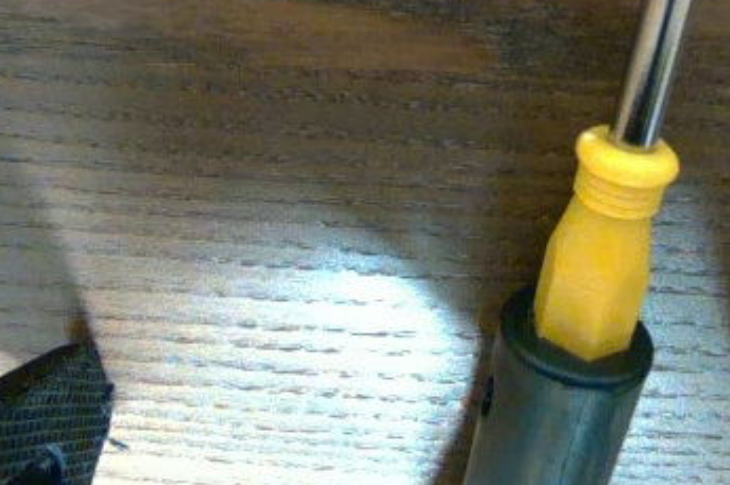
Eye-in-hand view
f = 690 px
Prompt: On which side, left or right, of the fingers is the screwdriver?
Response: Right

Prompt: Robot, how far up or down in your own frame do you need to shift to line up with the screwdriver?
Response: Up by 1.8 centimeters

